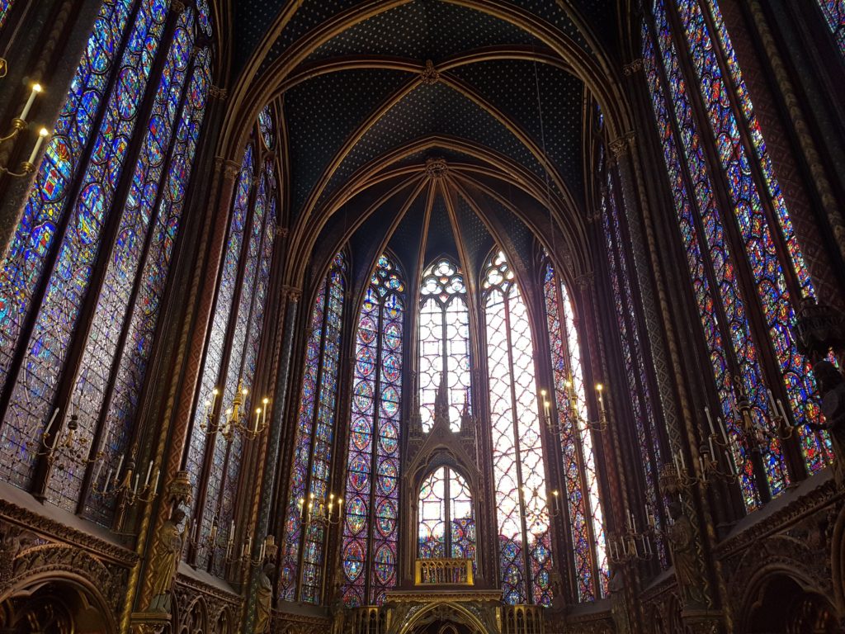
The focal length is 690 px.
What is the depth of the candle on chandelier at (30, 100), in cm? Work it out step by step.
Edge pixels: (38, 83), (23, 120)
Real size: about 31.0 cm
Apparent size = sqrt((38 - 23)^2 + (120 - 83)^2) = 40 px
Distance from the camera = focal length * real size / apparent size = 690 * 31.0 / 40 = 534.8 cm
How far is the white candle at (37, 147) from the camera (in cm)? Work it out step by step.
Edge pixels: (45, 128), (31, 164)
Real size: about 31.4 cm
Apparent size = sqrt((45 - 31)^2 + (164 - 128)^2) = 39 px
Distance from the camera = focal length * real size / apparent size = 690 * 31.4 / 39 = 555.5 cm
